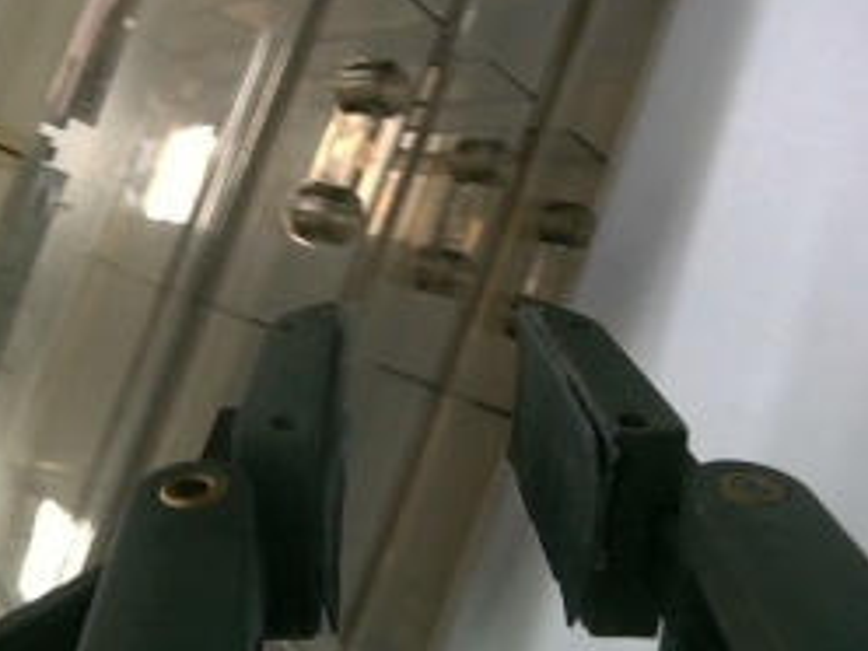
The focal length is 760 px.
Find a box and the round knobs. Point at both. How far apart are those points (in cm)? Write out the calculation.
Box: pixel (194, 250), depth ≈ 13.7 cm
Round knobs: pixel (323, 215), depth ≈ 14.4 cm
Gap across the image ≈ 2.4 cm
Depth gap = 14.4 − 13.7 = 0.7 cm
Straight-line distance = √(gap across the image² + depth gap²) = √(2.4² + 0.7²) = 2.5 cm
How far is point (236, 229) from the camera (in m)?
0.14
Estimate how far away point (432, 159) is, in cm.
15.8
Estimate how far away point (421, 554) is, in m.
0.18
